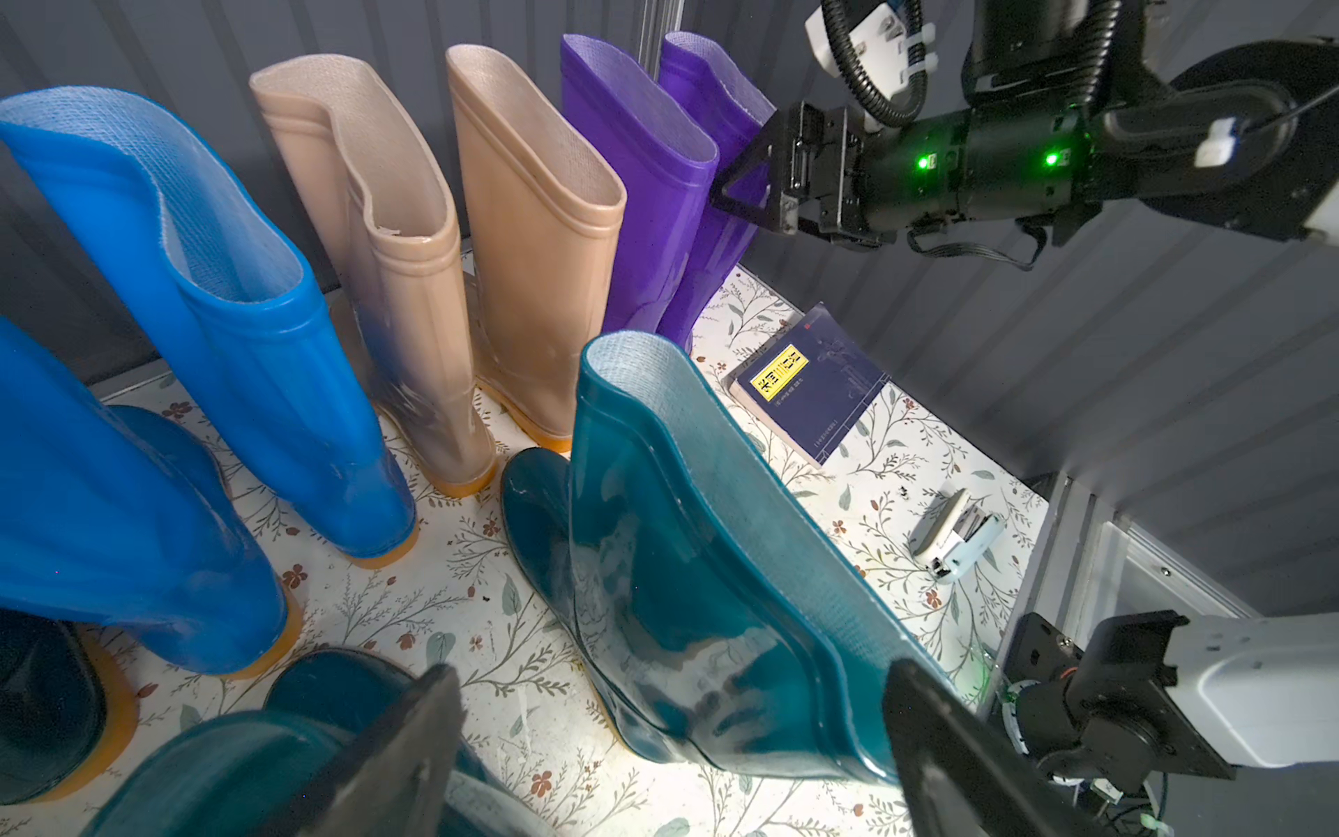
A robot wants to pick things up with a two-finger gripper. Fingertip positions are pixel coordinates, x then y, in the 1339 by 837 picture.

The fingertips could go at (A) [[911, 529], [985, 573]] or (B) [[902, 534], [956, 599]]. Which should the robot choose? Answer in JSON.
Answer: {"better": "A", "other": "slips"}

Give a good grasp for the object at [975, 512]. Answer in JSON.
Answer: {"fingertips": [[926, 510], [981, 570]]}

